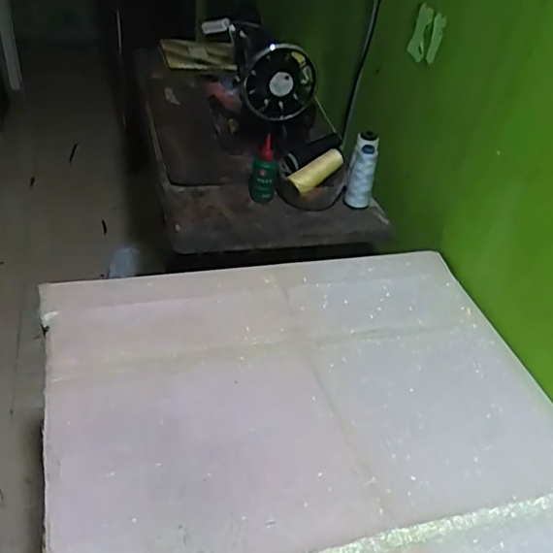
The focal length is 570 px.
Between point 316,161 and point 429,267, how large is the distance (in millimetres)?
282

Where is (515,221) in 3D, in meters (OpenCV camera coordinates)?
(0.326, -0.075, 0.782)

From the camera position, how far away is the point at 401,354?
0.771 metres

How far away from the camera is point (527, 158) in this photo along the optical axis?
2.450ft

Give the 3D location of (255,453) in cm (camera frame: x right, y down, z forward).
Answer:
(-2.3, 19.4, 62.9)

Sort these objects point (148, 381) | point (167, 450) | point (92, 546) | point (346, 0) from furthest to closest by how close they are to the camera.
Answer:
point (346, 0) → point (148, 381) → point (167, 450) → point (92, 546)

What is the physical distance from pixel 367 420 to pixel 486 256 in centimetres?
33.8

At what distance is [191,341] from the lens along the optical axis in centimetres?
74.2

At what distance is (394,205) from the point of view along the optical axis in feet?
3.567

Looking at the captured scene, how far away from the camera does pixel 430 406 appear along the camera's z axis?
71.2 cm

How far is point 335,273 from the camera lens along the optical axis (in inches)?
34.11

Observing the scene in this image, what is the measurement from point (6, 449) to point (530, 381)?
121.9cm

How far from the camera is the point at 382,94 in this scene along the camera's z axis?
1.131 m

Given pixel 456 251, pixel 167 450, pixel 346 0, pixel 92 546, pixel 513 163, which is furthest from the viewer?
pixel 346 0

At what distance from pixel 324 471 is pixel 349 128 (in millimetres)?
805

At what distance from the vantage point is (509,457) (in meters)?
0.665

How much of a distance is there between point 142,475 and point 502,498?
0.386 metres

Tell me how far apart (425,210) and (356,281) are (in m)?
0.224

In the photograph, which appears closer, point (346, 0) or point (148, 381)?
point (148, 381)

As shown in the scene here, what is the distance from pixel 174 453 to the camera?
61.5 centimetres

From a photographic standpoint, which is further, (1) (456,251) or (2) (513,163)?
(1) (456,251)

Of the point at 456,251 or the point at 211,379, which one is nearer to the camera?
the point at 211,379

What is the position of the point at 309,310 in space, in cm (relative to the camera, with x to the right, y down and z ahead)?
(4.5, 4.8, 79.9)
